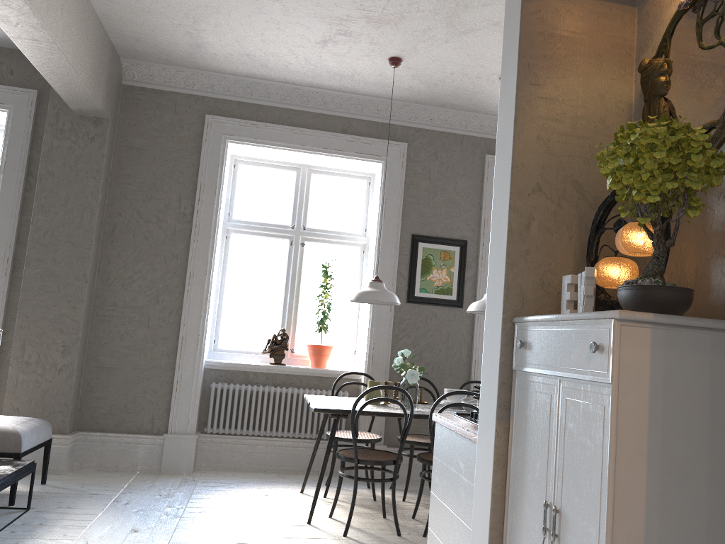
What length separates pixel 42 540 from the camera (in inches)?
129

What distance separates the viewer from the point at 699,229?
1.88 m

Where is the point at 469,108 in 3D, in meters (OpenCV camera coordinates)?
(0.71, -1.46, 5.57)

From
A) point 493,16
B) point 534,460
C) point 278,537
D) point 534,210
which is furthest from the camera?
point 493,16

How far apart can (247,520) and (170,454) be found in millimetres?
1384

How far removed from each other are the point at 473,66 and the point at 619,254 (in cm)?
292

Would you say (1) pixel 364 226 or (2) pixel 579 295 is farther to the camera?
(1) pixel 364 226

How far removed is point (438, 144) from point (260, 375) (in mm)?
2605

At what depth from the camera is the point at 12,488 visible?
383 cm

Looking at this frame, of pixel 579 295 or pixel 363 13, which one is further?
pixel 363 13

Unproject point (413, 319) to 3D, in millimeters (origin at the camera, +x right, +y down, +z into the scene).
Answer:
(208, 422, 5539)

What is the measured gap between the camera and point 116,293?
5.09 m

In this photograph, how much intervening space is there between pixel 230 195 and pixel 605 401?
15.6 ft

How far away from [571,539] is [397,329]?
12.8 ft

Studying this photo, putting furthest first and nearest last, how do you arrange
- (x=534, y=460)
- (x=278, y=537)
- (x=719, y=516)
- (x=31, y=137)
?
(x=31, y=137) > (x=278, y=537) > (x=534, y=460) > (x=719, y=516)

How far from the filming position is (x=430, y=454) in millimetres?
4301

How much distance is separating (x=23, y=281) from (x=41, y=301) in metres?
0.20

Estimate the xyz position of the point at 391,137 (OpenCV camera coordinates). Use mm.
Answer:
(14, -1212, 5665)

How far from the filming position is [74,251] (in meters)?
4.87

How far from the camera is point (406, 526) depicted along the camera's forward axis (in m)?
4.07

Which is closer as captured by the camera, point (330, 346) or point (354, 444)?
point (354, 444)

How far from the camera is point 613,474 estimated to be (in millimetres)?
1468

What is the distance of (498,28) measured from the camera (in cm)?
417
